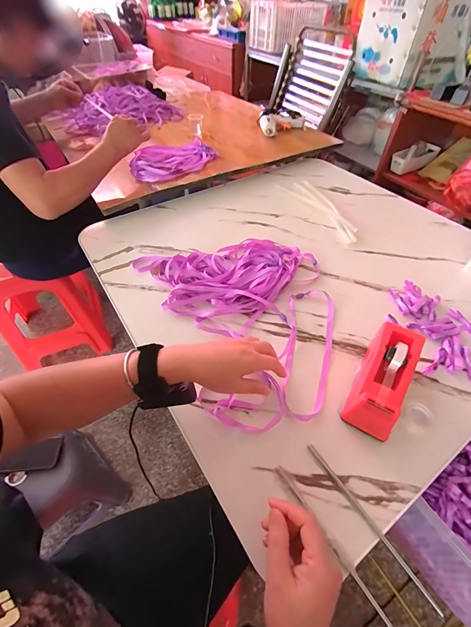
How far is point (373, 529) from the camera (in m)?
0.32
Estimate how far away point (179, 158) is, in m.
0.83
